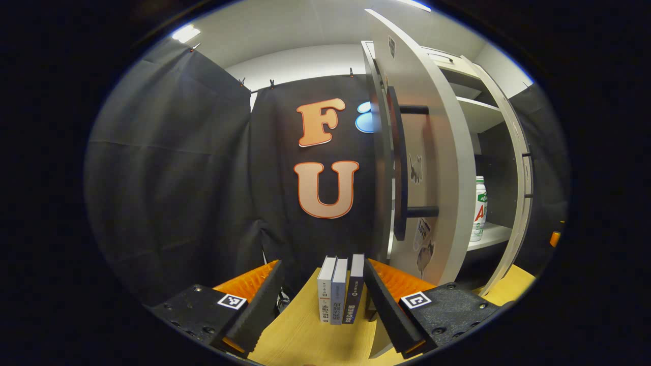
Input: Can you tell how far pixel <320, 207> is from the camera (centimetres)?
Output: 84.6 cm, roughly.
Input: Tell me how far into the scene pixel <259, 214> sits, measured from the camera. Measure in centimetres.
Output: Roughly 84.5 cm from the viewpoint.
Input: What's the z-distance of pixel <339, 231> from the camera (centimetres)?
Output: Estimated at 82.9 cm.
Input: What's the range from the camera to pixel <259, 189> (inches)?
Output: Estimated at 33.6 in.
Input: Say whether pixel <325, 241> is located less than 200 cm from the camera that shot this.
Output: Yep.
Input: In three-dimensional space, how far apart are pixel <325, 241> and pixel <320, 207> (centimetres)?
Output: Approximately 22.1 cm.
